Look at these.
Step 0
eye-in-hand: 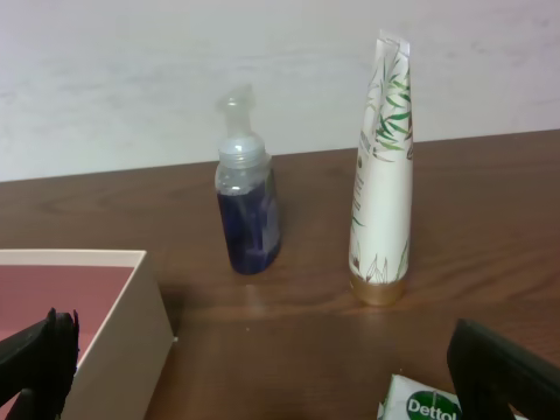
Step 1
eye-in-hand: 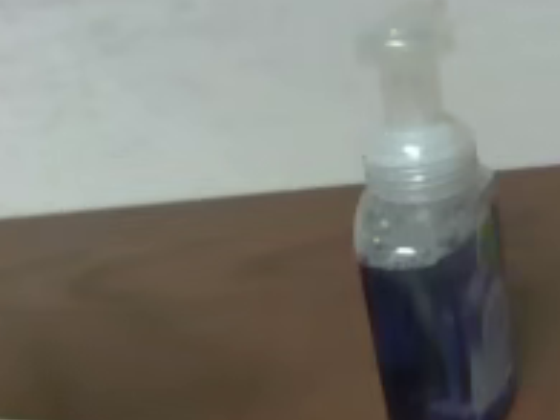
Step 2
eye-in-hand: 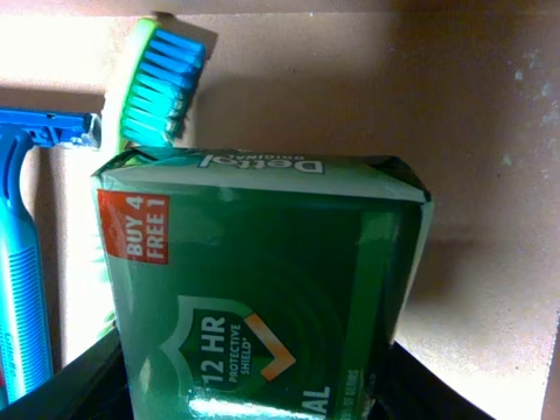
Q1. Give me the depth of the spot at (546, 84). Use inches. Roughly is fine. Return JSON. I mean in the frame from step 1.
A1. {"value_in": 22}

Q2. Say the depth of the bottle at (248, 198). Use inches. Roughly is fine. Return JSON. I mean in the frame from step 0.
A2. {"value_in": 13}

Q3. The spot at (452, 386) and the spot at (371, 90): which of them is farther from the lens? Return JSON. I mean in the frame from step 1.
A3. {"value": "spot at (371, 90)"}

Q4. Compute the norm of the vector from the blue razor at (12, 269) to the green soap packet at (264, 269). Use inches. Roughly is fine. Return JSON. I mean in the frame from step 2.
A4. {"value_in": 3}

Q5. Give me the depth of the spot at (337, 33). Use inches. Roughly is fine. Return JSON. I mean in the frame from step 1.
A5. {"value_in": 22}

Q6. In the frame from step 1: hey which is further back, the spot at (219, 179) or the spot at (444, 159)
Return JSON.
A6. {"value": "spot at (219, 179)"}

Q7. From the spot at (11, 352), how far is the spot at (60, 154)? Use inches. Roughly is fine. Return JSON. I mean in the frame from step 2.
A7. {"value_in": 2}

